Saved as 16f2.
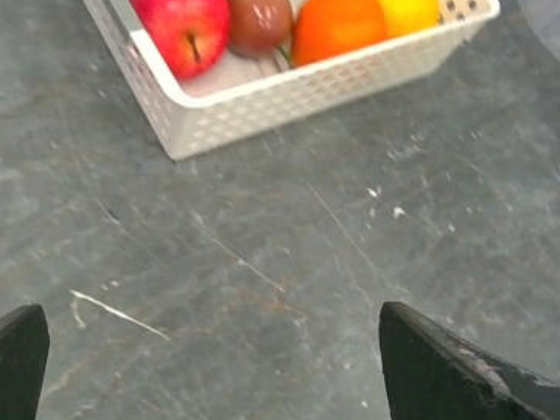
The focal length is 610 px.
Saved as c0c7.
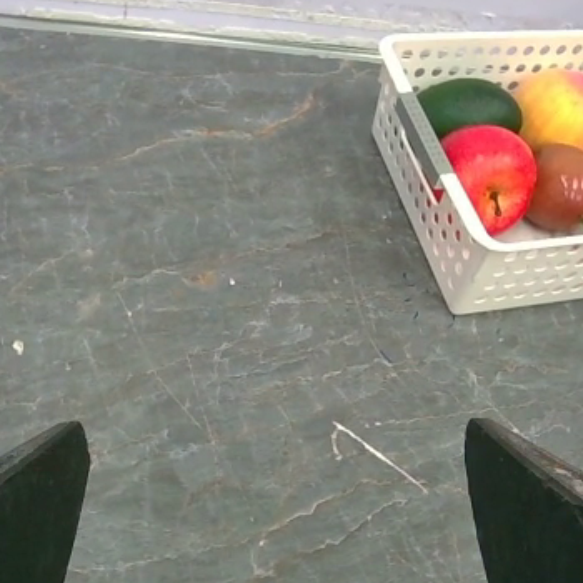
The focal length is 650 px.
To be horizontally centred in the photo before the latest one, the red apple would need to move right.
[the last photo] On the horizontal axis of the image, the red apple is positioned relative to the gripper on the right.
